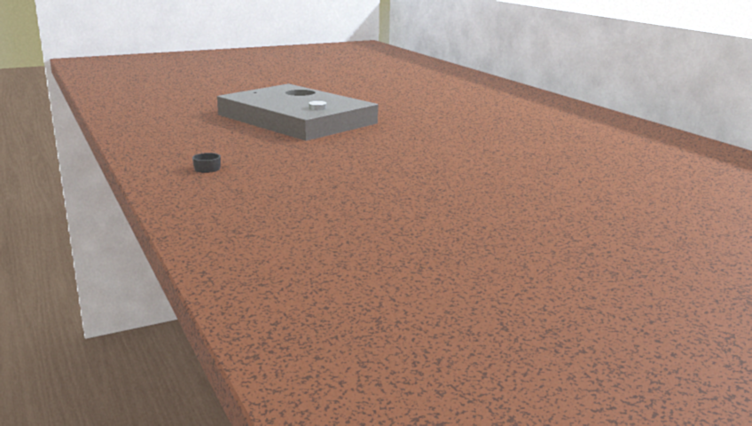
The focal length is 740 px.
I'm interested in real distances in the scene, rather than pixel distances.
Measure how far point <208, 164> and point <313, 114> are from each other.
195 millimeters
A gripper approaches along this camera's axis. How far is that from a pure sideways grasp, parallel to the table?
21 deg
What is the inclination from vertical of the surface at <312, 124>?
0 deg
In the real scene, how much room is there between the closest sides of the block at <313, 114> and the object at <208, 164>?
141 millimeters
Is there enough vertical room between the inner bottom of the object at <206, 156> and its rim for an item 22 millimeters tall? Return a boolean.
false
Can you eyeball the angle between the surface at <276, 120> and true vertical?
0 deg
